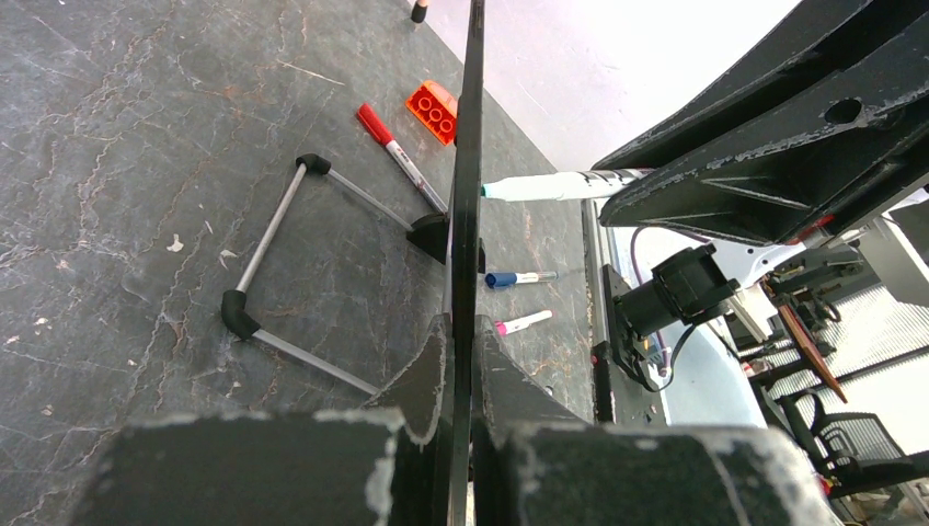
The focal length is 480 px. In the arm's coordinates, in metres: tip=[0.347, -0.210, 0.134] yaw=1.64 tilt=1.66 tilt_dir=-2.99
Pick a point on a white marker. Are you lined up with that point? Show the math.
White marker: pixel (565, 185)
Going straight down, the gripper lands at: (278, 455)
Error right in the picture: about 0.012 m
Error up in the picture: about 0.044 m
Picture right, in the arm's axes = (cos(yaw), sin(yaw)) = (cos(1.64), sin(1.64)) = (-0.069, 0.998)
Picture up, in the arm's axes = (-sin(yaw), cos(yaw)) = (-0.998, -0.069)
Move = error right * picture right + error up * picture up = 0.012 * (-0.069, 0.998) + 0.044 * (-0.998, -0.069) = (-0.045, 0.009) m
New position = tip + move = (0.347, -0.210) + (-0.045, 0.009) = (0.302, -0.201) m
Length of the move = sqrt((-0.045)^2 + 0.009^2) = 0.046 m
Lined up (within 0.02 m)? 0.046 >= 0.02, so no
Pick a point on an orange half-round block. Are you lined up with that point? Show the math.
Orange half-round block: pixel (431, 103)
Going straight down, the gripper lands at: (278, 455)
Error right in the picture: about 0.043 m
Error up in the picture: about 0.384 m
Picture right, in the arm's axes = (cos(yaw), sin(yaw)) = (cos(1.64), sin(1.64)) = (-0.069, 0.998)
Picture up, in the arm's axes = (-sin(yaw), cos(yaw)) = (-0.998, -0.069)
Move = error right * picture right + error up * picture up = 0.043 * (-0.069, 0.998) + 0.384 * (-0.998, -0.069) = (-0.386, 0.016) m
New position = tip + move = (0.347, -0.210) + (-0.386, 0.016) = (-0.039, -0.194) m
Length of the move = sqrt((-0.386)^2 + 0.016^2) = 0.386 m
Lined up (within 0.02 m)? 0.386 >= 0.02, so no
